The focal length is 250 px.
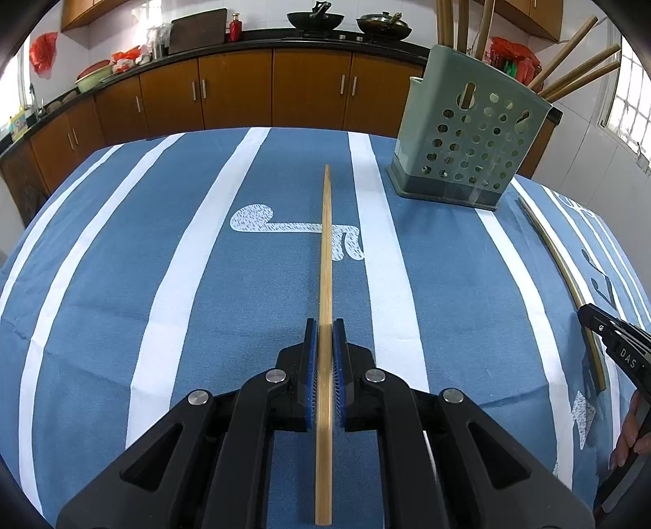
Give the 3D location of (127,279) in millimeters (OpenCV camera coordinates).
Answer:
(-139, 11, 137)

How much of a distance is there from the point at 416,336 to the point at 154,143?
0.400 meters

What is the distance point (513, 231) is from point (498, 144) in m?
0.098

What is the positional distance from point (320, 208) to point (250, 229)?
58 mm

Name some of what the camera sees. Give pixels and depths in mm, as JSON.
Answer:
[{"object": "blue striped tablecloth", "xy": [163, 285], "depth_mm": 138}, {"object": "green perforated utensil holder", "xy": [468, 138], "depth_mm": 171}, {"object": "long bamboo chopstick", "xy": [326, 244], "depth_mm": 165}]

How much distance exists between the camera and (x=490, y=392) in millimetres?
111

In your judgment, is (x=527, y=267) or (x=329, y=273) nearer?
(x=329, y=273)

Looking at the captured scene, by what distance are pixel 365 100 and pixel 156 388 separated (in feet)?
4.544

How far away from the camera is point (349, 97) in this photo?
1.079 m

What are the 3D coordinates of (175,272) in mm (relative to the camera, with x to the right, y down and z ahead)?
(-99, 5, 146)

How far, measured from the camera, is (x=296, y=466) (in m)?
0.086

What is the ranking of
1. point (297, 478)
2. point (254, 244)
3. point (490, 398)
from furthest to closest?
point (254, 244)
point (490, 398)
point (297, 478)

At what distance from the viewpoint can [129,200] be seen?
19.1cm

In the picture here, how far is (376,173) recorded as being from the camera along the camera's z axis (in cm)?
24.5

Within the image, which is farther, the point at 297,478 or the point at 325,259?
the point at 325,259

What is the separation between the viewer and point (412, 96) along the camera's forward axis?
0.173m

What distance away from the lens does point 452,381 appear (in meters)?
0.117

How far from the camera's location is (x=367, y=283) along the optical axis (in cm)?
15.6
